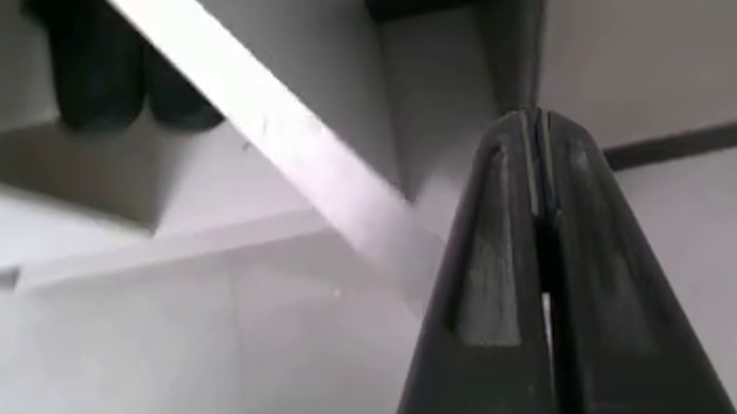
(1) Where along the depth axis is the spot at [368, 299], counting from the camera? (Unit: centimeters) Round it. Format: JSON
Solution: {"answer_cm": 101}
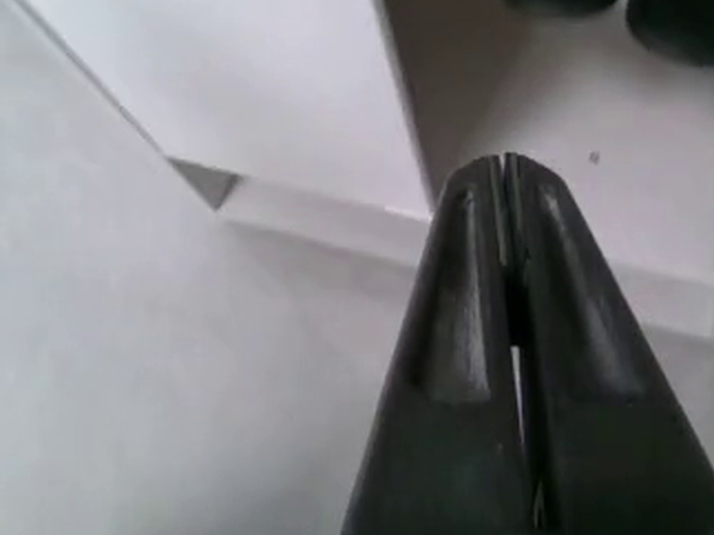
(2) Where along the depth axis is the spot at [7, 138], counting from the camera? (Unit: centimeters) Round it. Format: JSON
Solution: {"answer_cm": 106}
